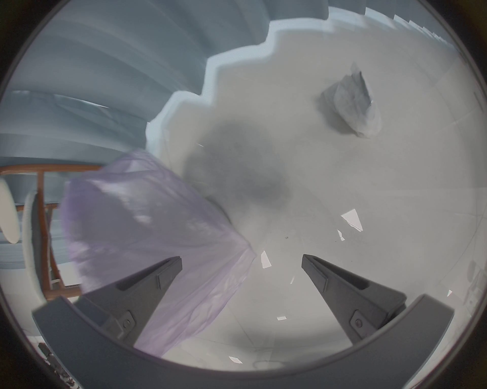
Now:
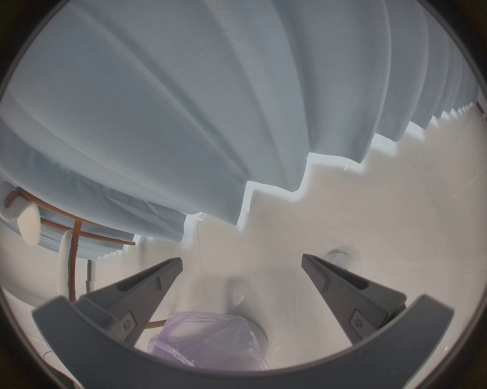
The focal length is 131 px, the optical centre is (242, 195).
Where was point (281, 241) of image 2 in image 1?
[259, 96]
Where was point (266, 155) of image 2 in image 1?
[215, 3]
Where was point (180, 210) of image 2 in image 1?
[138, 114]
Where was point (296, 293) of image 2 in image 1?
[299, 149]
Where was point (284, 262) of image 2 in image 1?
[270, 115]
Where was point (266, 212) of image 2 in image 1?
[235, 77]
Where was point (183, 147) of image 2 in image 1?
out of view
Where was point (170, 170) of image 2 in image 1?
out of view
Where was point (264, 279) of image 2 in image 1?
[249, 146]
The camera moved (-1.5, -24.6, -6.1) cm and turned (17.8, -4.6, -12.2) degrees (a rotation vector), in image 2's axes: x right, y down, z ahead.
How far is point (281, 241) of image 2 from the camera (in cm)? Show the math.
In image 1: (259, 96)
Lens distortion: too large to triangulate
Depth ≈ 34.8 cm
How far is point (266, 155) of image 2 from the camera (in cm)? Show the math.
In image 1: (215, 3)
Lens distortion: too large to triangulate
Depth ≈ 26.5 cm
